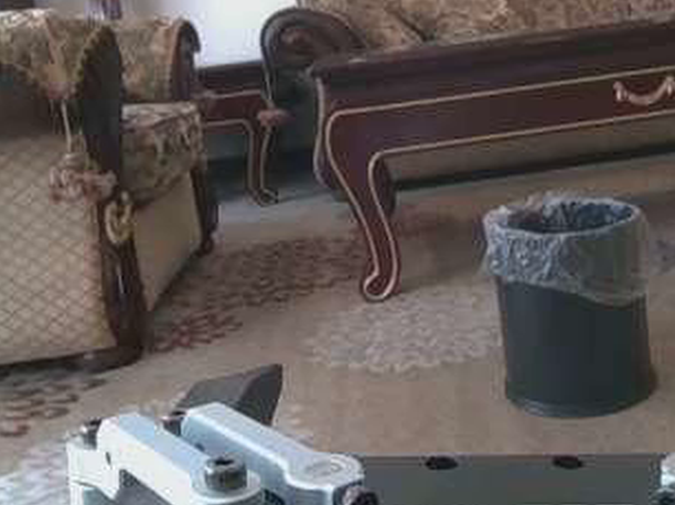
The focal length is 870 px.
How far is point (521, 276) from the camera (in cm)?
116.4
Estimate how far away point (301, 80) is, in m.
2.995
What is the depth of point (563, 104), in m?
1.799
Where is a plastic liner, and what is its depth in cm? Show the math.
Location: (576, 245)
Edges: (486, 239), (653, 256)
Size in pixels = sqrt((653 - 486)**2 + (256 - 239)**2) = 168 px
Actual size ~ 22.6 cm
Distance from the camera = focal length * actual size / size in pixels = 870 * 22.6 / 168 = 117.0 cm
